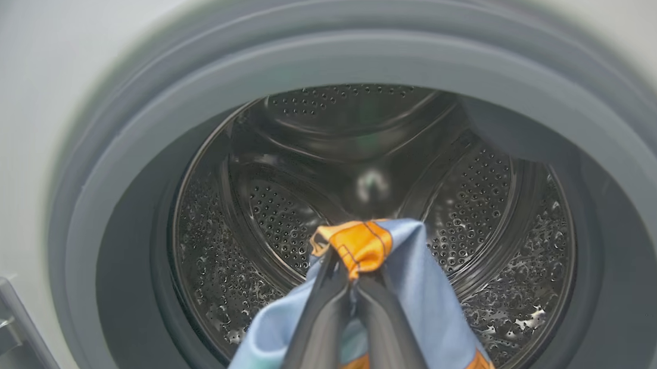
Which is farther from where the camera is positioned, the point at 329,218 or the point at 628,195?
the point at 329,218

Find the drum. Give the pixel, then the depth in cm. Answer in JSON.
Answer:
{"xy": [489, 218], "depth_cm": 47.4}

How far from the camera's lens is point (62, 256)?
5.72 inches

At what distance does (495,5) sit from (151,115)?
130mm

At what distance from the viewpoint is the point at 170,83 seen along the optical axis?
0.118 metres

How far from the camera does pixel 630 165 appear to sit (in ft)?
0.317

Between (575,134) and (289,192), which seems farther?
(289,192)

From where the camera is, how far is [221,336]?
0.278m

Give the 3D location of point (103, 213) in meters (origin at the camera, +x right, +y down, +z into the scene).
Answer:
(-0.102, 0.014, 0.136)

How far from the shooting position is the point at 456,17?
0.098 m

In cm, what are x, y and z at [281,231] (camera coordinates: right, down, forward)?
(-8.5, 8.7, 54.0)

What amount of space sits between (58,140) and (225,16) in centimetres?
9.2

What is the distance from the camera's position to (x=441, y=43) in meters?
0.100

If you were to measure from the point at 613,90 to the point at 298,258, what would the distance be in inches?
19.87

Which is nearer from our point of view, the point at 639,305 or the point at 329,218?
the point at 639,305

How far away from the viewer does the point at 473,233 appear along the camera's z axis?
48.7cm

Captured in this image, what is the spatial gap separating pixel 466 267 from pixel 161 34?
52.8 centimetres

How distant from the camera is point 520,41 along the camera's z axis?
97mm
